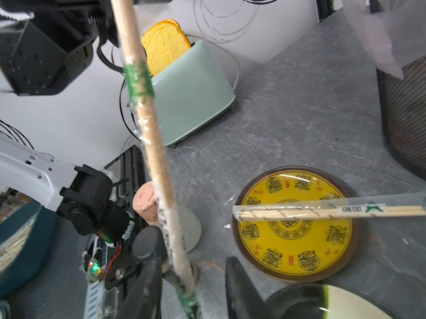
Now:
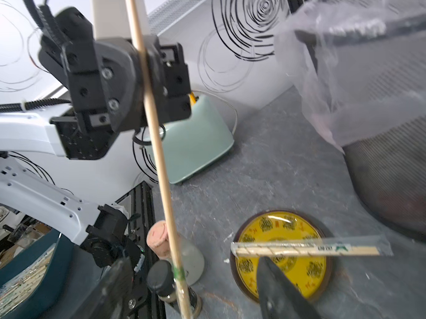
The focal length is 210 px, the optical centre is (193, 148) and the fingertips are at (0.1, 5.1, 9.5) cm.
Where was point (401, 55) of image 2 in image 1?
out of view
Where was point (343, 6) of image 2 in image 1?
out of view
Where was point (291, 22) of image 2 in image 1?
out of view
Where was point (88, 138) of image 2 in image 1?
[35, 58]
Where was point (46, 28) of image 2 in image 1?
out of view
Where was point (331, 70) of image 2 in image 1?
out of view
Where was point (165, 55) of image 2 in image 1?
out of view
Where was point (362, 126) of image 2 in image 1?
out of view
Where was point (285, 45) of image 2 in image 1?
out of view
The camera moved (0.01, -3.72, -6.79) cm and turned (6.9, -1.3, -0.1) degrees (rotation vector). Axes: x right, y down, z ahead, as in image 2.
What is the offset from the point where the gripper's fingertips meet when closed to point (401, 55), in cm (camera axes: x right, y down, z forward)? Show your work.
Match in image 1: out of view, so can't triangulate
Depth by eye ≈ 14.1 cm
Right of the camera ≈ 14.1 cm
Down from the camera ≈ -5.9 cm
Offset = (right, down, depth) - fingertips = (14.1, -5.9, 14.1) - (0.1, 5.1, 9.5) = (14.0, -11.0, 4.6) cm
Is that point where the fingertips would close? no
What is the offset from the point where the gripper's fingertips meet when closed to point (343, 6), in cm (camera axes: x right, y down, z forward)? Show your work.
Match in image 1: out of view, so can't triangulate
Depth by eye ≈ 16.0 cm
Right of the camera ≈ 11.5 cm
Down from the camera ≈ -10.1 cm
Offset = (right, down, depth) - fingertips = (11.5, -10.1, 16.0) - (0.1, 5.1, 9.5) = (11.4, -15.2, 6.5) cm
Is that point where the fingertips would close? no
